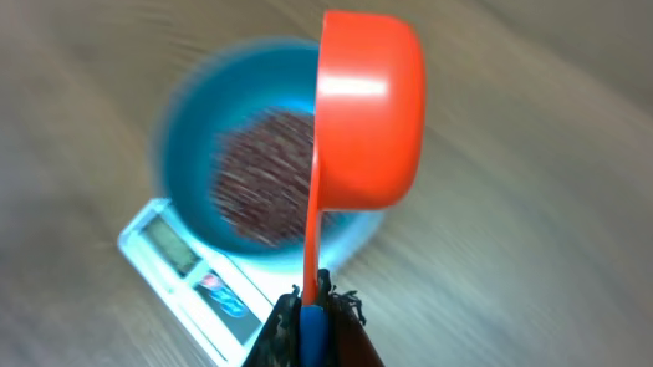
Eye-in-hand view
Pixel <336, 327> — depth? Pixel <336, 327> is at a depth of 3.0 in.
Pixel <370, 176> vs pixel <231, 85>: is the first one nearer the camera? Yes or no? Yes.
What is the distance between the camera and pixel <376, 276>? The depth at pixel <376, 276> is 13.4 in.
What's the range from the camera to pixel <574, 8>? Seen from the camera, pixel <574, 8> lies at a depth of 16.6 in.
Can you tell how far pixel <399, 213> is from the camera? The depth of pixel <399, 213> is 14.1 in.
